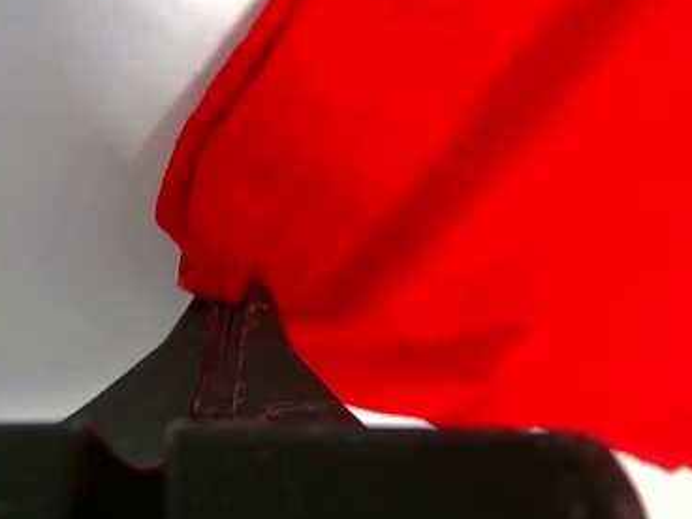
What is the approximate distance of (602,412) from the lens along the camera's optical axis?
0.198 meters

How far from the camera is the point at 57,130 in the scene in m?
0.122

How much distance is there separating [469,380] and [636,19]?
8.7 centimetres

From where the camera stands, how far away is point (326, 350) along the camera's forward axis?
0.541 feet

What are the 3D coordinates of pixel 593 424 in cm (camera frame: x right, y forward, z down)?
(6.3, 20.0, 4.2)

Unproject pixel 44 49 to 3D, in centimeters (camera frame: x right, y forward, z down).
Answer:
(-4.9, 11.3, -3.4)

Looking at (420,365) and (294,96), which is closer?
(294,96)

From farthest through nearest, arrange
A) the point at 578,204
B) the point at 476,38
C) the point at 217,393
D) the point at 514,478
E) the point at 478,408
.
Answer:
the point at 478,408 → the point at 578,204 → the point at 476,38 → the point at 217,393 → the point at 514,478

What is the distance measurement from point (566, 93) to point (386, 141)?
0.110ft

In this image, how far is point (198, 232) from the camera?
0.141 metres

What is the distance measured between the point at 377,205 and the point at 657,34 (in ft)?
0.189

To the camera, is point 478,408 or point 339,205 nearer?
point 339,205

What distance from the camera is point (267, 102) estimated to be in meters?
0.128

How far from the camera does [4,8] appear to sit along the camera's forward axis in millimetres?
107

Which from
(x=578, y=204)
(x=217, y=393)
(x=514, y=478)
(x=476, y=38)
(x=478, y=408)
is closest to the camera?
(x=514, y=478)

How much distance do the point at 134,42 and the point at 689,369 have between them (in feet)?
0.507

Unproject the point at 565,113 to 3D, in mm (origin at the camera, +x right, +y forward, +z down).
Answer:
(40, 139, -27)

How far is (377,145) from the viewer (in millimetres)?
137

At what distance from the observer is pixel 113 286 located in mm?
147

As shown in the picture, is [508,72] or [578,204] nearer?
[508,72]

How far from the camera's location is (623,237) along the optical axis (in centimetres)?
16.3

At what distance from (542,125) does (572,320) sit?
54 mm

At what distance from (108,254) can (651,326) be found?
0.411 ft
